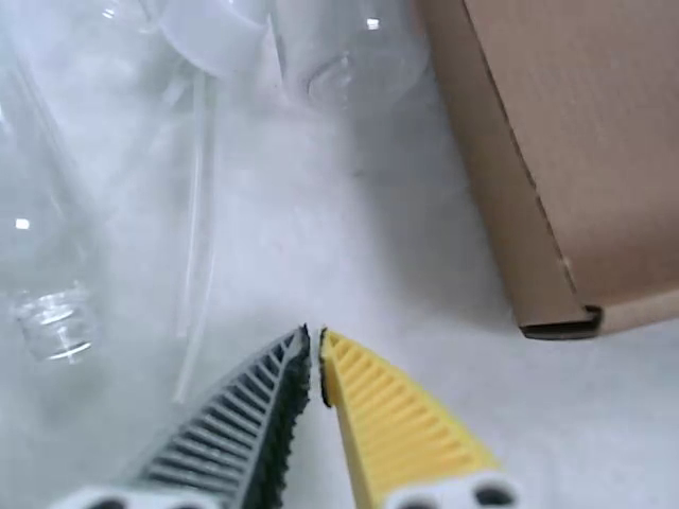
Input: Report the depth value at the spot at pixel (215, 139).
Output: Approximately 15.8 centimetres
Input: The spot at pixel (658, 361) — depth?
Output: Approximately 14.4 centimetres
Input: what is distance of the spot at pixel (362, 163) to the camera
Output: Approximately 15.8 centimetres
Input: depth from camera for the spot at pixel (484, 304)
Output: Approximately 15.0 centimetres
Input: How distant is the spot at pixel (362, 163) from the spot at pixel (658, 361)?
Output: Approximately 10.8 centimetres
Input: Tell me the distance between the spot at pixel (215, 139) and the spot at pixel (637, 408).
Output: Approximately 15.5 centimetres
